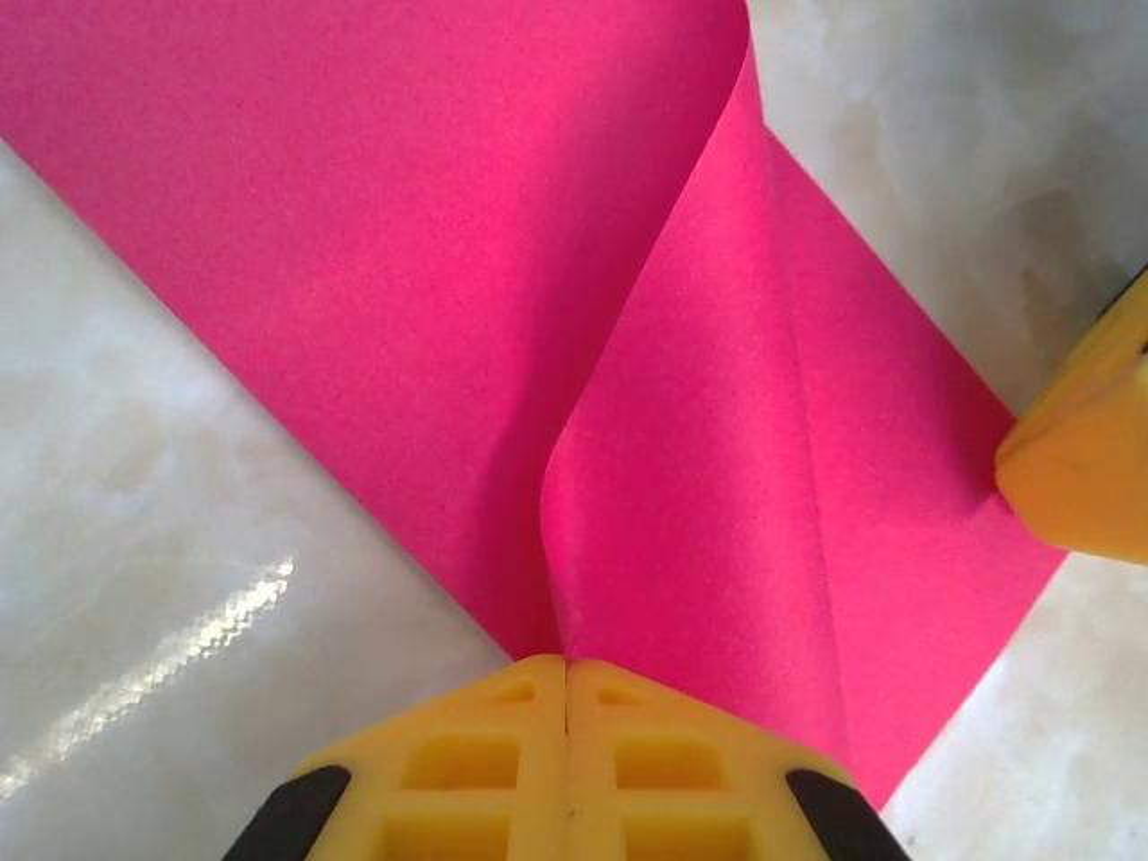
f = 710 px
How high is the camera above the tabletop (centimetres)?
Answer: 10.5 cm
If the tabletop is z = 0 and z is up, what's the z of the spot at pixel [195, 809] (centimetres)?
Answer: 0.0 cm
